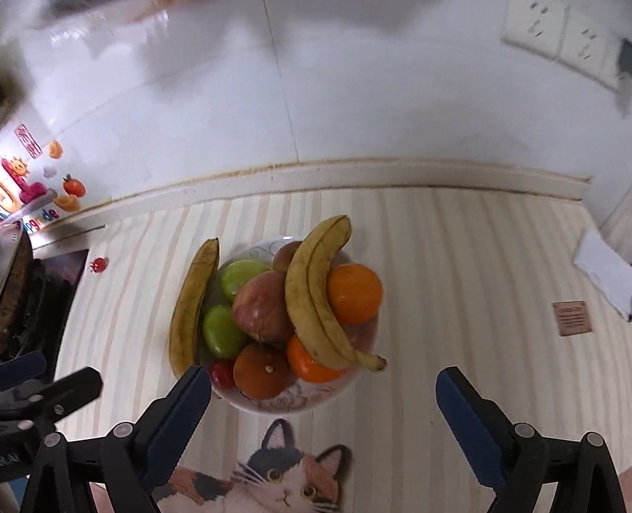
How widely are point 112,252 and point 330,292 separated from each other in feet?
1.402

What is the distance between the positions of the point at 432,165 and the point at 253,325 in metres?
0.335

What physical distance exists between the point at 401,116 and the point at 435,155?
0.088 meters

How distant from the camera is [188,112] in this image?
1.075 ft

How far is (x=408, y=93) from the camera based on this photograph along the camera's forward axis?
307mm

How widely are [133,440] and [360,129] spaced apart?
1.287 feet

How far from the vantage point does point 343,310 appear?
25.3 cm

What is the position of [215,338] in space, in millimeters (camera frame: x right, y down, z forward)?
(-100, 79, 266)

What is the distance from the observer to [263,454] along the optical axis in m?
0.242

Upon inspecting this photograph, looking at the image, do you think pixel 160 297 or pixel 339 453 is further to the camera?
pixel 160 297

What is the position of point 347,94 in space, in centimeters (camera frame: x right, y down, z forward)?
(3.7, -20.2, 31.7)

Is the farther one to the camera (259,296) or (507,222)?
(507,222)

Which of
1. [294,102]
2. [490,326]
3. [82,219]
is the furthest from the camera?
[82,219]

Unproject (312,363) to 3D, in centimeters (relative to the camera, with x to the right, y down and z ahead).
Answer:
(-0.4, 9.5, 24.4)

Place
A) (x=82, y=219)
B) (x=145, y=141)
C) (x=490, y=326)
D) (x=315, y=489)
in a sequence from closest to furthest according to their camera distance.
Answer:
1. (x=315, y=489)
2. (x=490, y=326)
3. (x=145, y=141)
4. (x=82, y=219)

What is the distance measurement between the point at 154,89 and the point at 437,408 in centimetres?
50.6

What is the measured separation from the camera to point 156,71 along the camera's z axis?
0.266 meters

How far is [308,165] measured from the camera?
1.344 feet

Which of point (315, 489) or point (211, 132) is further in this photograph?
point (211, 132)

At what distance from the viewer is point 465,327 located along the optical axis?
11.48 inches

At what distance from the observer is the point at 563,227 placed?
351mm

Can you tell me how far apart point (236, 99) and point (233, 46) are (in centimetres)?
7.6

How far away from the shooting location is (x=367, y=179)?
0.418m
